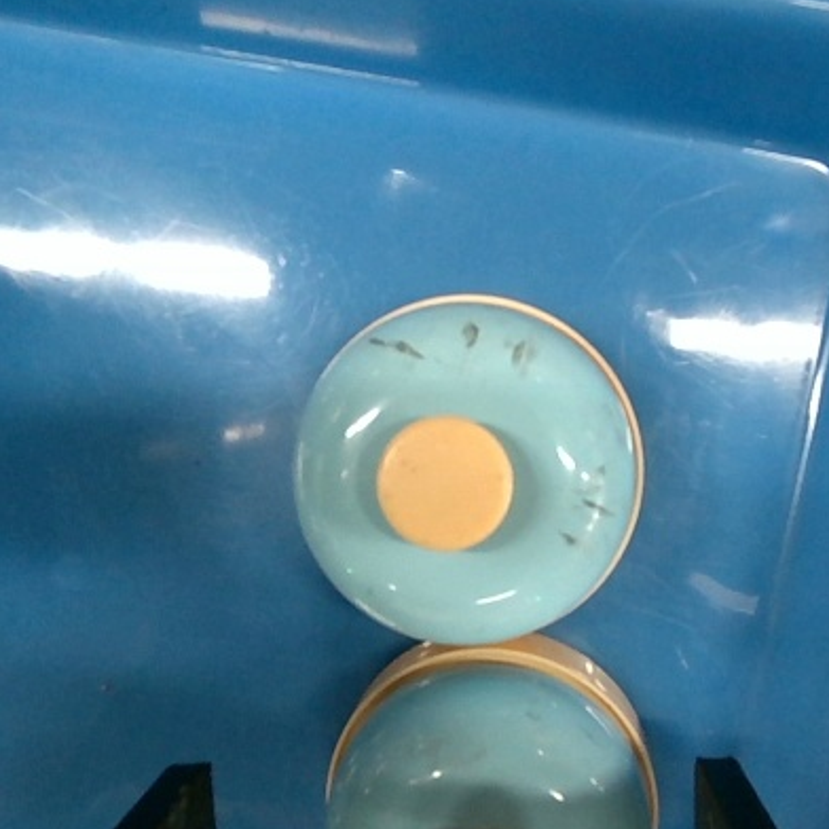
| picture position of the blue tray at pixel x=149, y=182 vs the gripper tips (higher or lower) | Higher. |
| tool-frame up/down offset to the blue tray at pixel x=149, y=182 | 4.6 in up. |
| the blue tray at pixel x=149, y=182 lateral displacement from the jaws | 2.4 in left. |
